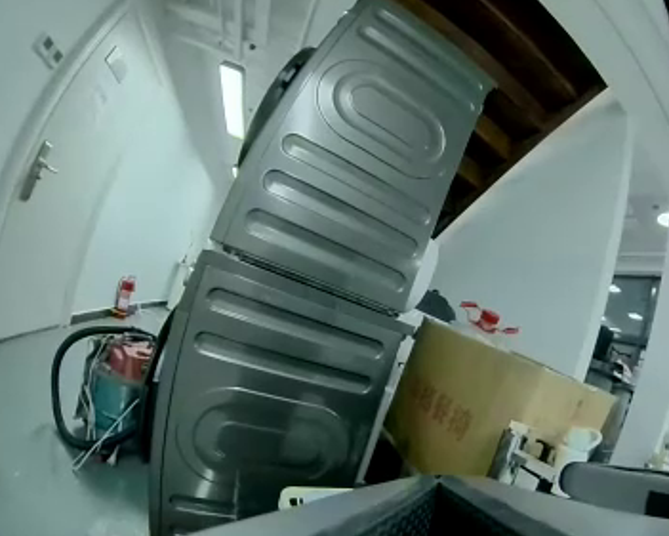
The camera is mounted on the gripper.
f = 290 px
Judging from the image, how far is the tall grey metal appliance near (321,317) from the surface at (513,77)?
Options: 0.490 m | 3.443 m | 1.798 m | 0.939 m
1.798 m

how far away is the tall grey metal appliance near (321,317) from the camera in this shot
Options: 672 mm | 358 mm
672 mm

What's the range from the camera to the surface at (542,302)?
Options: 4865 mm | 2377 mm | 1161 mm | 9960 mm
1161 mm

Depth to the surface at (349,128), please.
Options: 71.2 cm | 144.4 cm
71.2 cm

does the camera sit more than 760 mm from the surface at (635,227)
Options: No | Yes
Yes

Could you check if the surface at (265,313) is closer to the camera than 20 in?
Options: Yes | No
No

